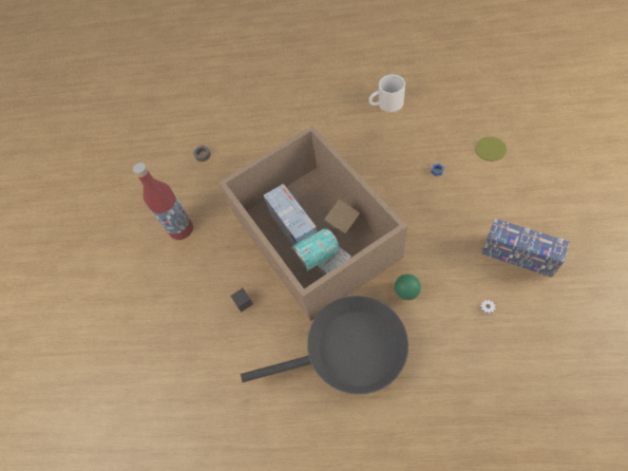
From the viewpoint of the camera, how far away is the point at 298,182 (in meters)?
1.469

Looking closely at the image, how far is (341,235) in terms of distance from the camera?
136.8 cm

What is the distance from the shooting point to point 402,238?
3.984 feet

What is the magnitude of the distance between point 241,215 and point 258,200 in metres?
0.190

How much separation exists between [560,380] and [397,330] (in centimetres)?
37.3

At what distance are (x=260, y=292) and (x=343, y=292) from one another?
0.227 meters

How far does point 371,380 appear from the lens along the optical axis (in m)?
1.174

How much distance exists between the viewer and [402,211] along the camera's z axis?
4.558 feet

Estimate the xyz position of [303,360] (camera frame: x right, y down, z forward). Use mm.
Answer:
(-25, 296, 1168)

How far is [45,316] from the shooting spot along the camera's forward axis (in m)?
1.344

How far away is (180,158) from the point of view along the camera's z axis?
5.139ft

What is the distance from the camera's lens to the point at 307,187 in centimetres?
145.7

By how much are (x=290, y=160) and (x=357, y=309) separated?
454 mm

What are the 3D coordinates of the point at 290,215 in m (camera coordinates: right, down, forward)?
(-0.063, -0.054, 1.298)

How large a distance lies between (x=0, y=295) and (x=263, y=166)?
85.2 centimetres

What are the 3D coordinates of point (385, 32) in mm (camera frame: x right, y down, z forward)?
(248, -709, 1739)

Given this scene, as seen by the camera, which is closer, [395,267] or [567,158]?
[395,267]

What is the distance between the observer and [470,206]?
1375 millimetres

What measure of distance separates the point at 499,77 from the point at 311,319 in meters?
0.985
